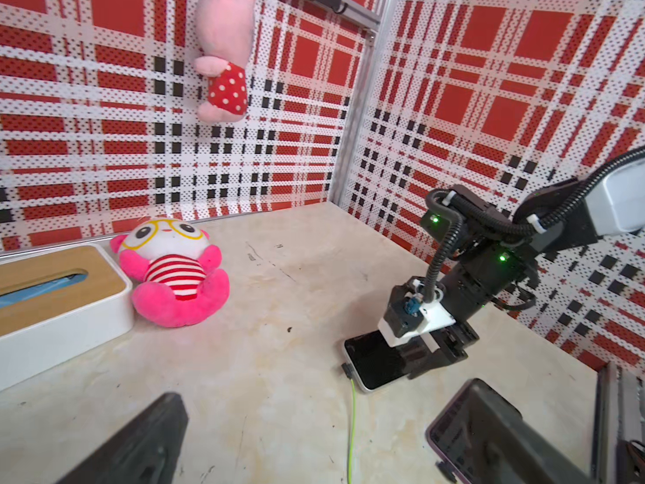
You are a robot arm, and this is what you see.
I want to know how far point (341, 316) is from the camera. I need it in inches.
Somewhere near 19.7 in.
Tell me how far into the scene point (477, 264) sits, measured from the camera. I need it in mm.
About 347 mm from the camera.
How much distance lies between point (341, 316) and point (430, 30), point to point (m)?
About 0.645 m.
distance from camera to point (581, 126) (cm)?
The camera is 53.6 cm from point (581, 126).
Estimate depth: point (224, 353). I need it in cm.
It's 38.6 cm away.
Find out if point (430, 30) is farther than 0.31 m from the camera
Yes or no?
yes
